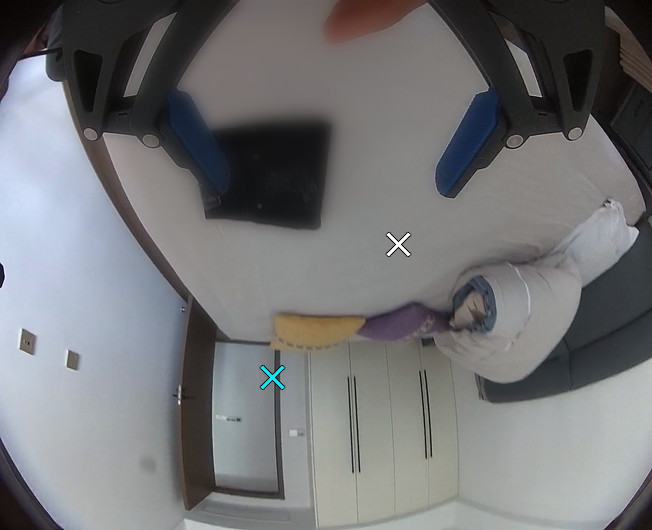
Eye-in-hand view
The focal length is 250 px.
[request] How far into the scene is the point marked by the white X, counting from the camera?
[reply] 0.72 meters.
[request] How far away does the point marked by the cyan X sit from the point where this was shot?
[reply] 3.30 meters.
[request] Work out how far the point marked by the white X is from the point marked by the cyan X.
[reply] 3.24 meters.
